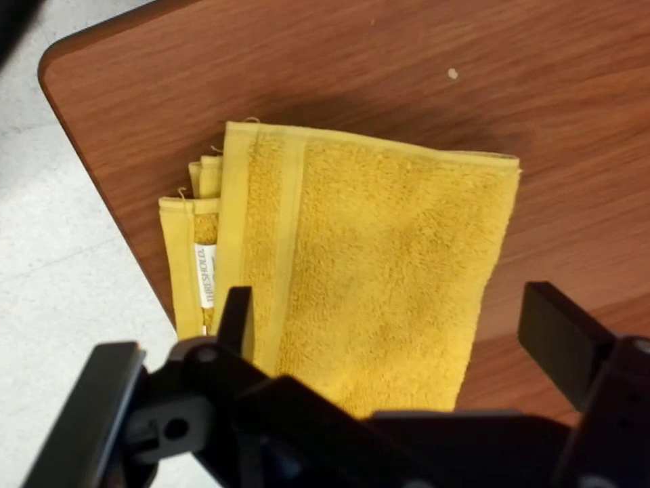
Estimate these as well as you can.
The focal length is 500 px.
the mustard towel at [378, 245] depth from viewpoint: 25.7 cm
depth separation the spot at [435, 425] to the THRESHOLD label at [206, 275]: 16.7 cm
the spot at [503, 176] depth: 24.1 cm
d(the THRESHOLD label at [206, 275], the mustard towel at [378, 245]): 9.2 cm
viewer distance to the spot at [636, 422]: 8.8 cm
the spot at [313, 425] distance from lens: 8.5 cm
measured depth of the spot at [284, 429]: 8.4 cm
